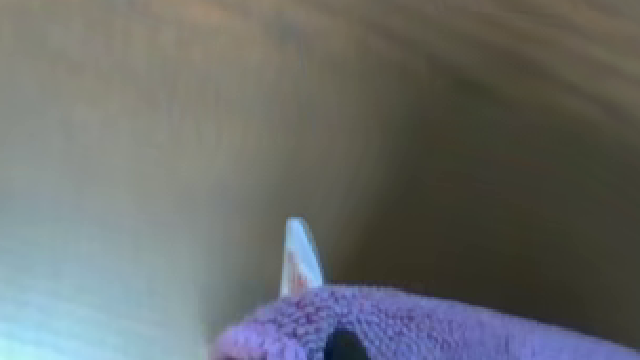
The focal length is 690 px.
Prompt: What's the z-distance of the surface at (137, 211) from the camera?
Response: about 30.6 cm

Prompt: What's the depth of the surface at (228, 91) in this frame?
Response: about 31.6 cm

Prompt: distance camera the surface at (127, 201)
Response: about 30.6 cm

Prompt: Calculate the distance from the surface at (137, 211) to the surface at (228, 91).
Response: about 6.8 cm

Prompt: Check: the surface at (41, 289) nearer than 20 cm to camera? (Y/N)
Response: N

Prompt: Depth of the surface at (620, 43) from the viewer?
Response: about 34.3 cm

